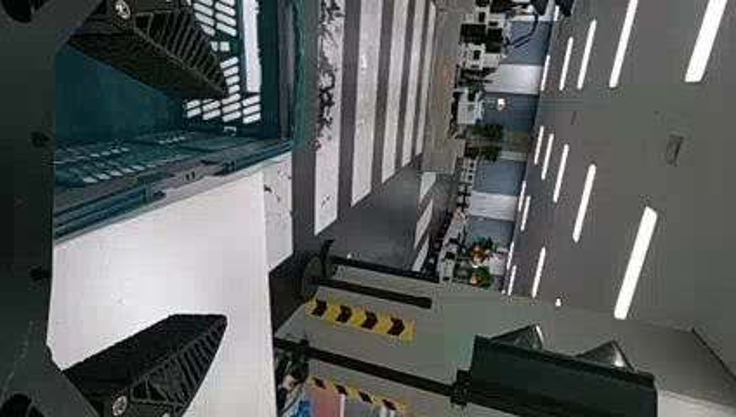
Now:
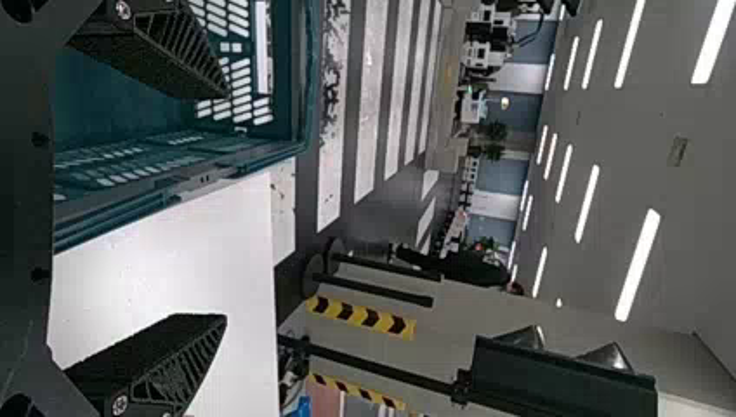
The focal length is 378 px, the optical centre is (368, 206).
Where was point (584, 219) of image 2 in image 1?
[581, 219]
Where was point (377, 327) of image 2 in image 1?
[376, 329]
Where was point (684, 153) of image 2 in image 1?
[680, 151]
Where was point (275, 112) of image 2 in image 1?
[263, 110]
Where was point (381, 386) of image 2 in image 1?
[380, 388]
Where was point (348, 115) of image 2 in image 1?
[343, 117]
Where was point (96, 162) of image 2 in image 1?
[81, 161]
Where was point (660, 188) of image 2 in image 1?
[658, 187]
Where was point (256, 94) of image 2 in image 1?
[244, 93]
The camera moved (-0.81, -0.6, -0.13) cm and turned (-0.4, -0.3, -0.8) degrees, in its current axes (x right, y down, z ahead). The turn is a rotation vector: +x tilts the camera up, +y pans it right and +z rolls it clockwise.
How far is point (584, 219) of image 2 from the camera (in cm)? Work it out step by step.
In image 1: (581, 219)
Lens distortion: small
Without the rotation = (581, 219) rotated by (0.4, 0.3, 0.8) degrees = (583, 219)
Disparity in x = 583 - 584 = -1 px, too small to triangulate
Estimated depth ≈ 583.7 cm
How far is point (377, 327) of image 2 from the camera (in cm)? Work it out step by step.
In image 1: (376, 329)
Lens distortion: small
Without the rotation = (376, 329) rotated by (0.4, 0.3, 0.8) degrees = (376, 326)
Disparity in x = 376 - 377 = -1 px, too small to triangulate
Estimated depth ≈ 257.5 cm
